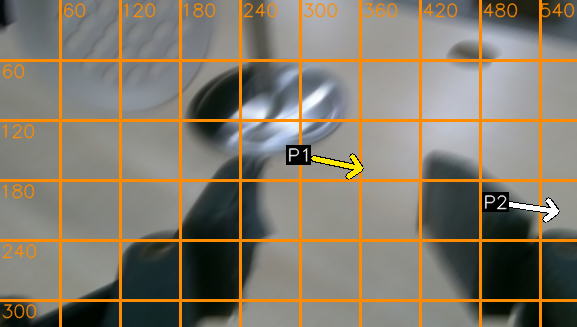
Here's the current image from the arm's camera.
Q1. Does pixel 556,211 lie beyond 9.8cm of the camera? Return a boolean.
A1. true

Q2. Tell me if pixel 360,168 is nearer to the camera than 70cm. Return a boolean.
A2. true

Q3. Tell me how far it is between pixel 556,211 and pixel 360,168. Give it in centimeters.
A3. about 14cm

